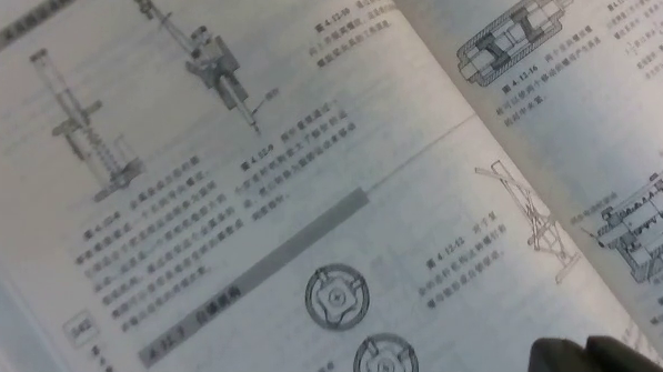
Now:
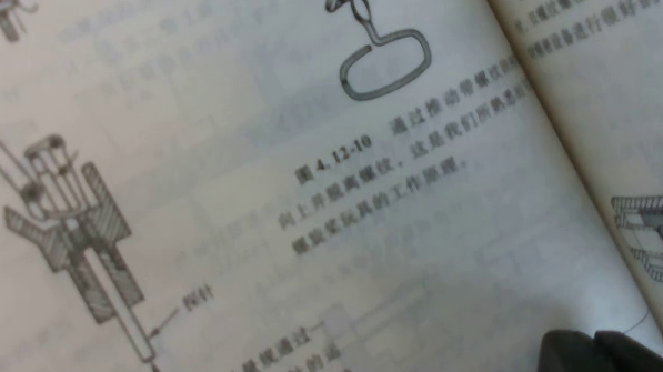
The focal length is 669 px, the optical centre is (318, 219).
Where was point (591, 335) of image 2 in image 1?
on the gripper
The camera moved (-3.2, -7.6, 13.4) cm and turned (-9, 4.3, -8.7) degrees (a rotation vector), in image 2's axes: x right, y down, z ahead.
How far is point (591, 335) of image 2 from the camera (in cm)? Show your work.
Same point in image 1: it moves with the camera, so can't triangulate
Depth ~ 12.2 cm
